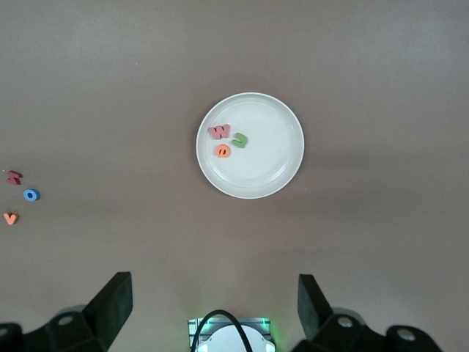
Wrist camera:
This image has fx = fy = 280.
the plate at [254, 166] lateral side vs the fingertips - Right
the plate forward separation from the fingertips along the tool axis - 0.393m
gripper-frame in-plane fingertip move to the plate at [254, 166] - 0.050m to the right / 0.034m up
